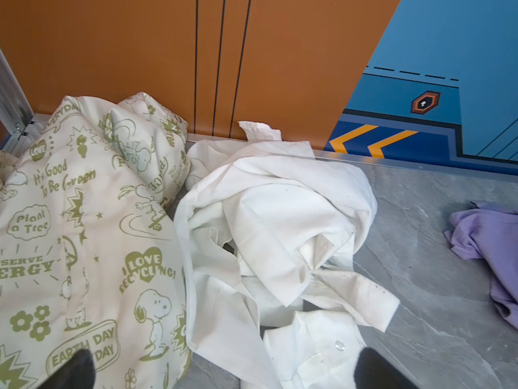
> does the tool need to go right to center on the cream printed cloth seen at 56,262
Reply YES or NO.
NO
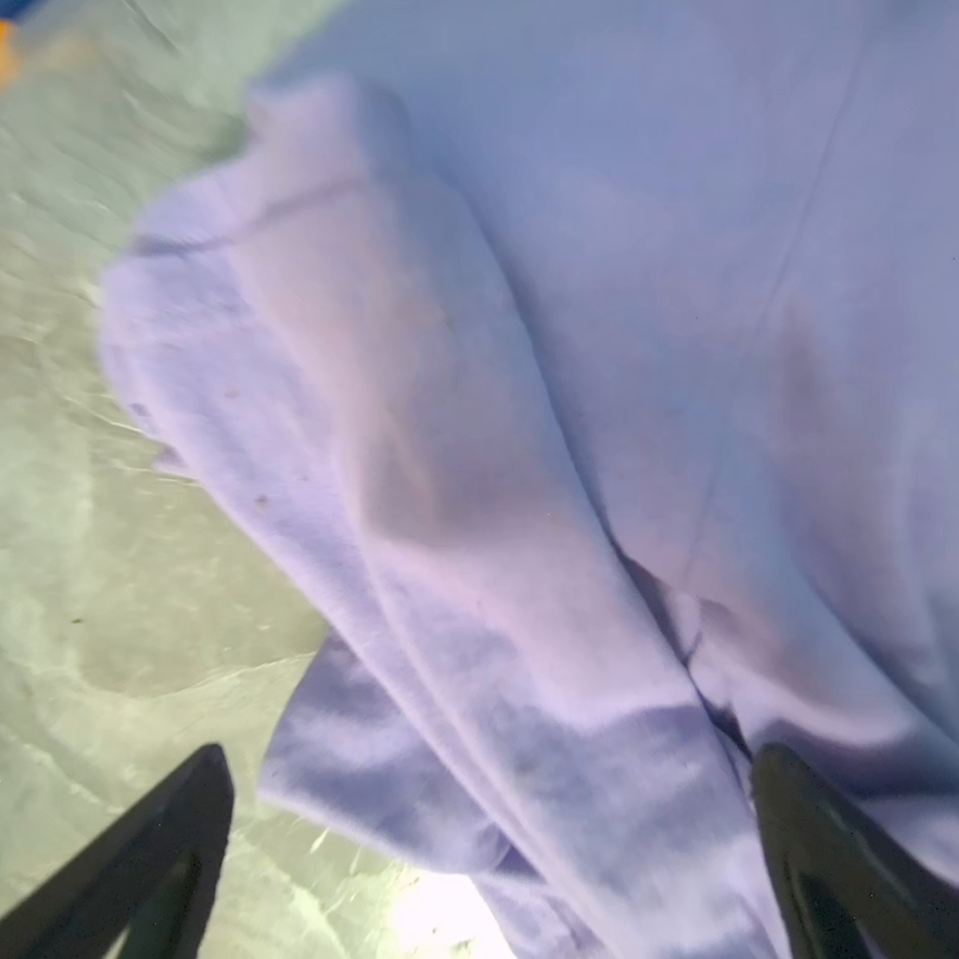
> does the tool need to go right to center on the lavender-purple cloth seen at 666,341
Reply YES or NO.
YES
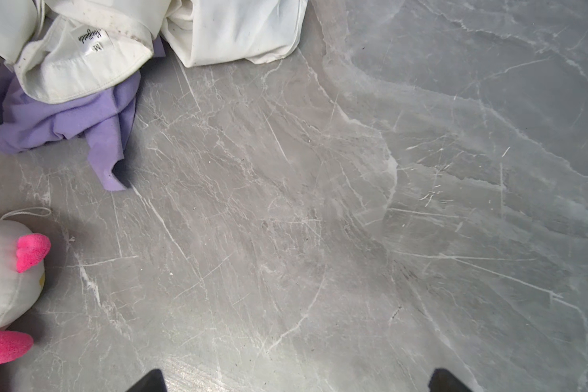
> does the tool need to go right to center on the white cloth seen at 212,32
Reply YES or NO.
NO
